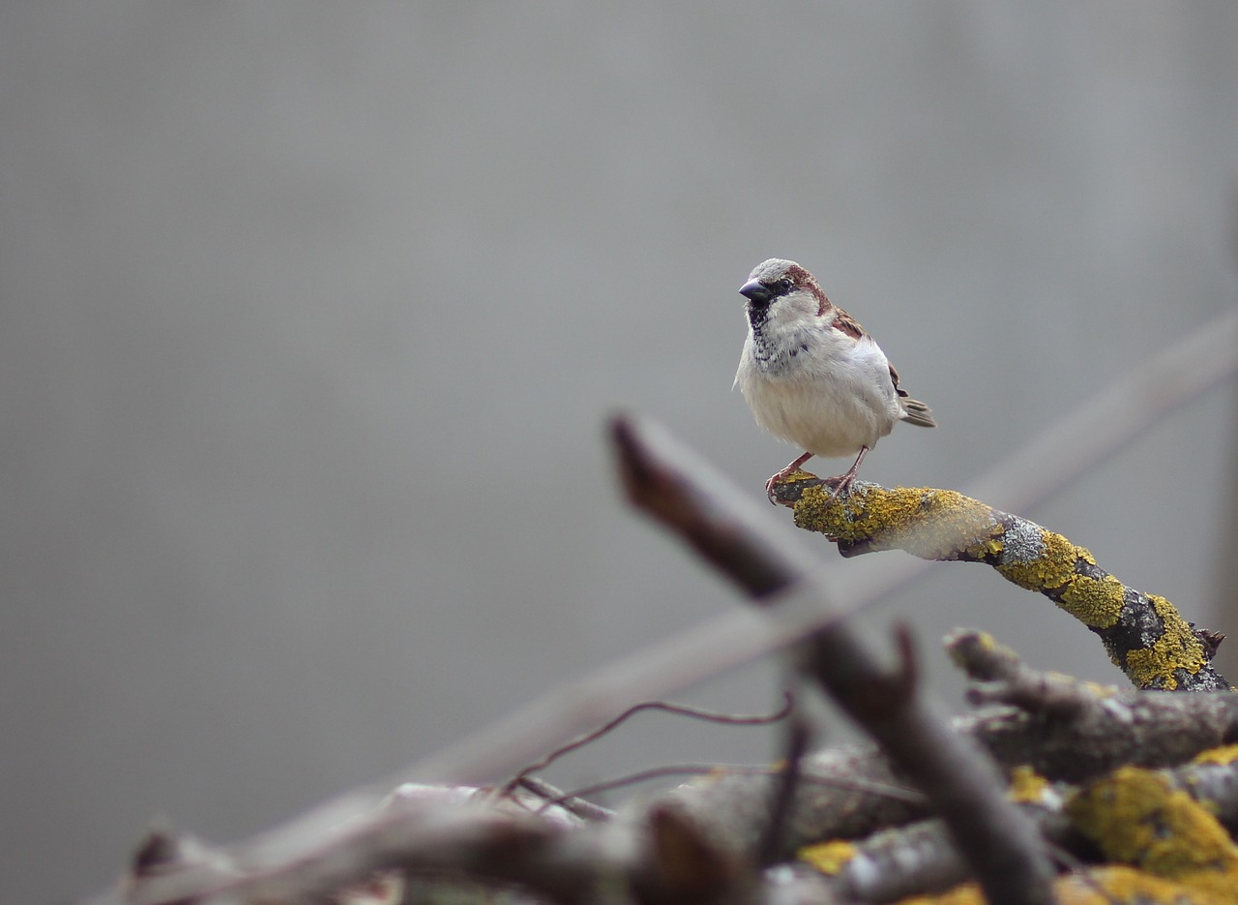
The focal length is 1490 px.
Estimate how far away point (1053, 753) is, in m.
0.488
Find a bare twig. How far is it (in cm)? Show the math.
Position in the image: (641, 708)
Opposite edges: (498, 793), (790, 696)
Apparent size = √((790 − 498)² + (793 − 696)²) = 308 px
Actual size ≈ 10.2 cm
Depth = focal length × actual size / apparent size = 1490 × 10.2 / 308 = 49.3 cm
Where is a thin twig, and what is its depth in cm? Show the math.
Position in the image: (742, 771)
Opposite edges: (538, 808), (924, 798)
Apparent size = √((924 − 538)² + (808 − 798)²) = 386 px
Actual size ≈ 12.1 cm
Depth = focal length × actual size / apparent size = 1490 × 12.1 / 386 = 46.7 cm
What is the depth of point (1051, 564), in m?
0.677
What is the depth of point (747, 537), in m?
0.362
